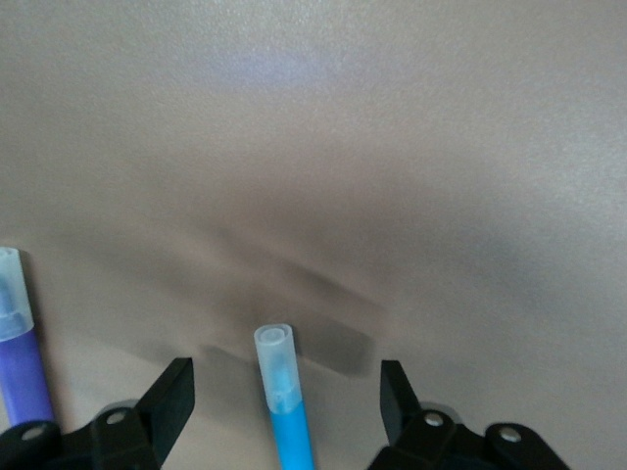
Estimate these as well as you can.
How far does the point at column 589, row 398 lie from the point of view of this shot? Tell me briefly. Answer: Roughly 164 mm from the viewpoint.
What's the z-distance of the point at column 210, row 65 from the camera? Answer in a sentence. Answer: It's about 127 mm away.
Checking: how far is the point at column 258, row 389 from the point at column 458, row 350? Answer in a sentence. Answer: It's about 89 mm.
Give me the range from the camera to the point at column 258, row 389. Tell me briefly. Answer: 170 mm.
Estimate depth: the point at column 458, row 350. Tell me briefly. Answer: About 159 mm from the camera.
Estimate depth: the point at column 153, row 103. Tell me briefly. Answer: Around 131 mm.
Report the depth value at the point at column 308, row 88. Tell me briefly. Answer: 128 mm or so.
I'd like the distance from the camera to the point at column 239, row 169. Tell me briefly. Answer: About 138 mm.
